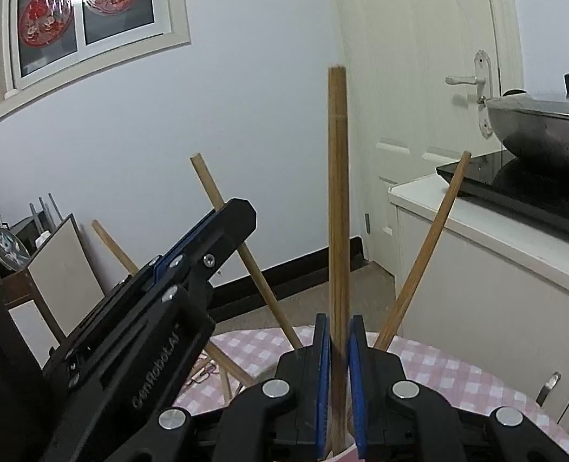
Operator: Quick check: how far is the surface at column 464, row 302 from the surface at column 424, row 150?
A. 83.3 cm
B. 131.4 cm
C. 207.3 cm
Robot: A
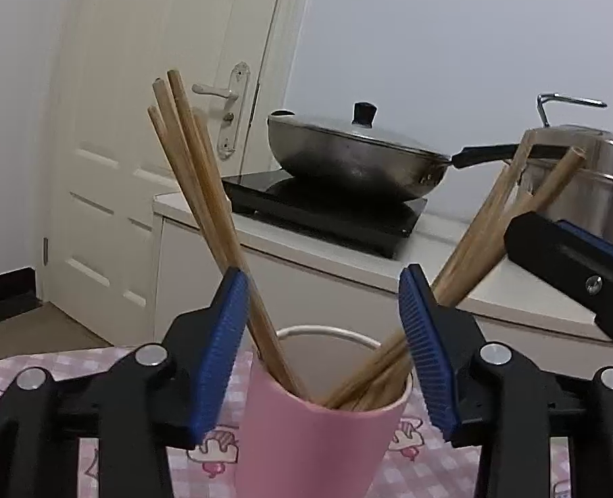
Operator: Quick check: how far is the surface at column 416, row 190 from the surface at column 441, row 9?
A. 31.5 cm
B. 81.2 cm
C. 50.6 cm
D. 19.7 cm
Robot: C
